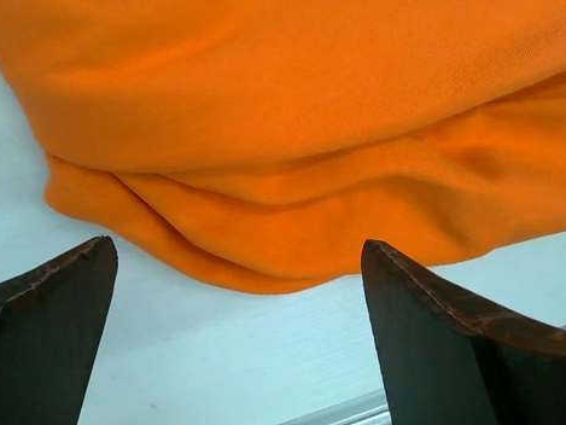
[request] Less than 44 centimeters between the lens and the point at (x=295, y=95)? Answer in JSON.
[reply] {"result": true}
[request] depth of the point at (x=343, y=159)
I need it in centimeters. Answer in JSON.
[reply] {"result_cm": 25.2}
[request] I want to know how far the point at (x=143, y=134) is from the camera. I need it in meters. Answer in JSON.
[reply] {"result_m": 0.215}
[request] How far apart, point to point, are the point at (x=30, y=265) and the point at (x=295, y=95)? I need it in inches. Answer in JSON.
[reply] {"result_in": 6.9}
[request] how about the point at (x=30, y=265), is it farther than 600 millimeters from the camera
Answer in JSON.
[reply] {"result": false}
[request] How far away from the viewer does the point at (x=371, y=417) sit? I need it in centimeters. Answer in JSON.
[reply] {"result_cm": 35.4}
